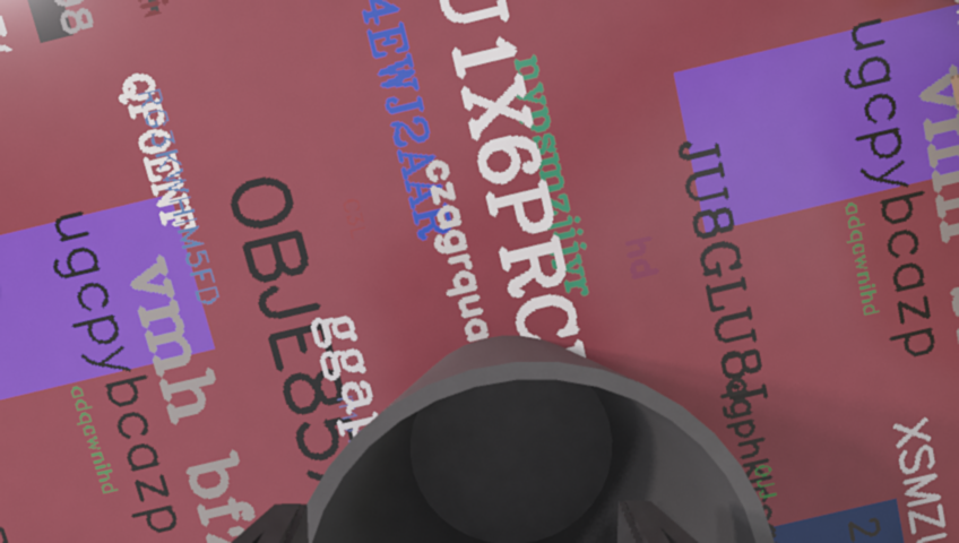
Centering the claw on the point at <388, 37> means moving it 0.7 in to the left and 3.3 in up.
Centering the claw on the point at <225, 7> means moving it 2.3 in to the left and 3.6 in up.
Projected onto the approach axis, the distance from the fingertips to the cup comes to 3.3 in.
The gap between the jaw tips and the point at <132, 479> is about 5.1 in.
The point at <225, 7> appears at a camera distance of 8.0 in.
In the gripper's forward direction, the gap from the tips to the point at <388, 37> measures 3.6 in.
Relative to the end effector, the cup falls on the right.
